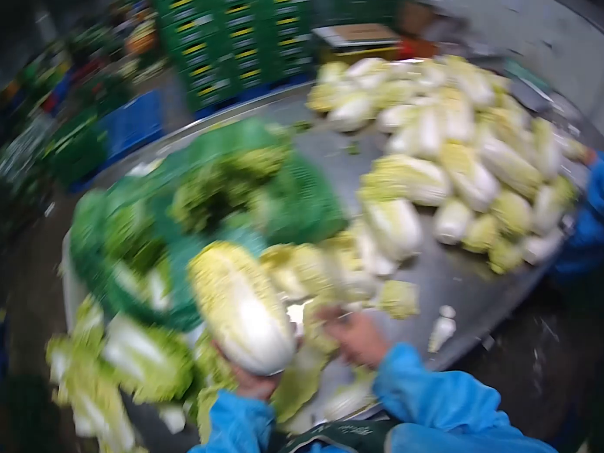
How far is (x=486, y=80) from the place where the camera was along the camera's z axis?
0.591 meters

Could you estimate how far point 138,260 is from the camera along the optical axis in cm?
65.1

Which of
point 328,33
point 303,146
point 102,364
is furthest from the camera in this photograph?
point 328,33

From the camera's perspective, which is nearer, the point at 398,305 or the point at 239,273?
the point at 239,273

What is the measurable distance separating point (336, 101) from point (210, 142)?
48.0 centimetres

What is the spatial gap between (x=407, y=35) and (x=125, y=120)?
2658 millimetres

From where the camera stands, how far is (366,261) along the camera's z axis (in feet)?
2.054

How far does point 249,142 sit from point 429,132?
518mm

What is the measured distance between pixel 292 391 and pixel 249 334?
254 mm

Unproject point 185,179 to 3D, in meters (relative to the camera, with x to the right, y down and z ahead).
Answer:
(-0.298, -0.119, 0.633)

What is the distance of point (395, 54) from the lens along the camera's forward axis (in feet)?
5.228

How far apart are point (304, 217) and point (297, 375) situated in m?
0.349

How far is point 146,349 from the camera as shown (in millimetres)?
518

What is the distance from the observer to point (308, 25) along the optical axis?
164.7 centimetres

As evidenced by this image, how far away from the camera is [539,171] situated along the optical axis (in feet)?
1.600

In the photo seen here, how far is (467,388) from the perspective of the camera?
0.276 m

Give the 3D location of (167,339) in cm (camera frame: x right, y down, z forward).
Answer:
(-32.2, 27.3, 54.1)

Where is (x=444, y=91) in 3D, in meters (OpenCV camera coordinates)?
(0.494, -0.464, 0.745)

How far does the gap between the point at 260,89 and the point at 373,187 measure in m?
1.888

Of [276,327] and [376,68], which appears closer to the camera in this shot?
[276,327]

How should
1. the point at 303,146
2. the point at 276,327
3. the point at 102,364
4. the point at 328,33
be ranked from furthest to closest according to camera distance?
the point at 328,33 > the point at 303,146 > the point at 102,364 > the point at 276,327

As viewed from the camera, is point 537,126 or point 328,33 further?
point 328,33

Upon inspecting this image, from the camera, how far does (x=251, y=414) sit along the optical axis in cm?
32.4
